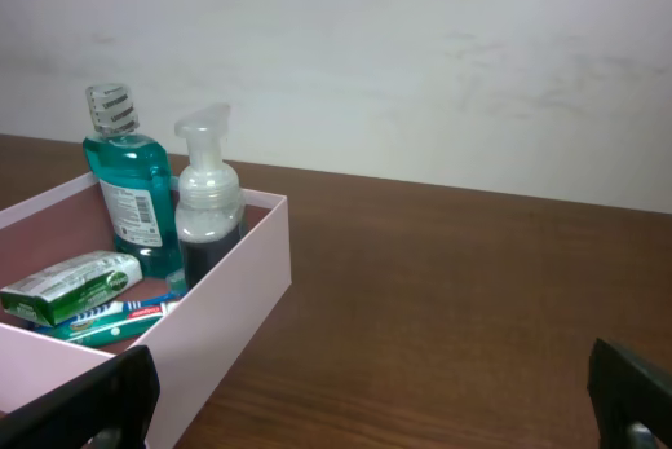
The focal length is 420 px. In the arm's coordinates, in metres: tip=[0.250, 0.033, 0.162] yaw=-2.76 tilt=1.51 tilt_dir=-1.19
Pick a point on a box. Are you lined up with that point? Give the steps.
Box: at (9, 364)
Where the gripper would land if lowered straight down: below the image
Offset right in the image ~ -0.189 m
Offset up in the image ~ 0.096 m
Image right, in the arm's axes = (cos(yaw), sin(yaw)) = (cos(-2.76), sin(-2.76)) = (-0.928, -0.372)
Image up, in the arm's axes = (-sin(yaw), cos(yaw)) = (0.372, -0.928)
Move = offset right * image right + offset up * image up = -0.189 * (-0.928, -0.372) + 0.096 * (0.372, -0.928) = (0.211, -0.019) m
Target = tip + move = (0.250, 0.033) + (0.211, -0.019) = (0.461, 0.014) m
Length of the move = sqrt(0.211**2 + (-0.019)**2) = 0.212 m
Lined up (within 0.02 m)? 0.212 >= 0.02, so no
